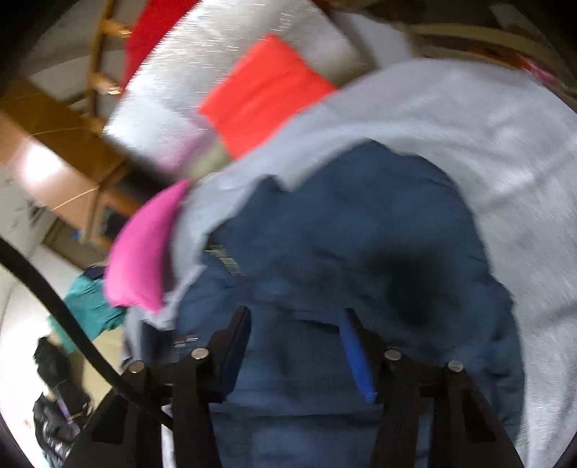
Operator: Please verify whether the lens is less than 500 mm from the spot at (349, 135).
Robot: Yes.
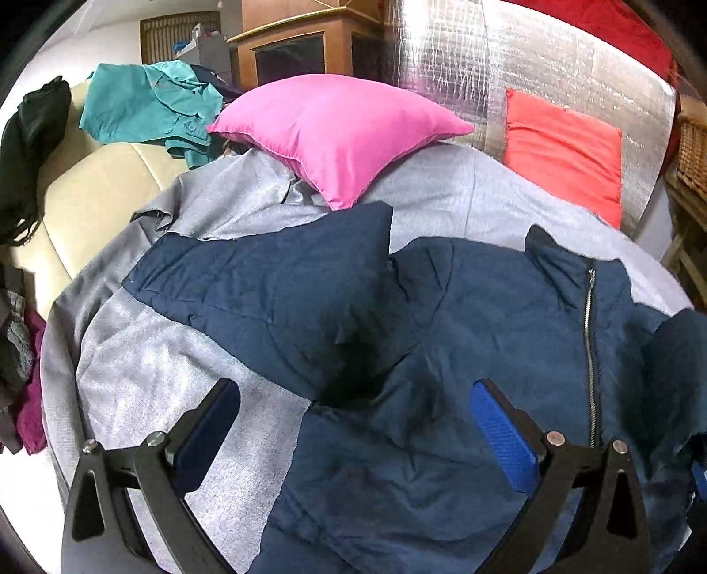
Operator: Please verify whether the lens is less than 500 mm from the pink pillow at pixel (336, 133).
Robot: Yes.
